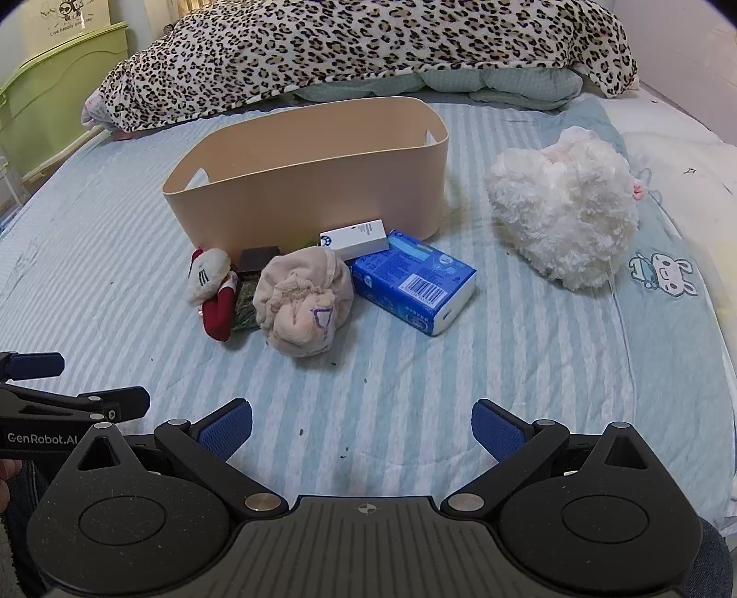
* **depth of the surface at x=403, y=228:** 0.34 m.
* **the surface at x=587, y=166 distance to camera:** 0.23 m.
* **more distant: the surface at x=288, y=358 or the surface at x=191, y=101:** The surface at x=191, y=101.
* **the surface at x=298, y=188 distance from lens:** 0.28 m.
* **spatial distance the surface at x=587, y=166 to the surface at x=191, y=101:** 0.90 m.
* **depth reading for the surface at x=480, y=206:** 0.38 m.
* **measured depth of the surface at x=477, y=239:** 0.35 m.
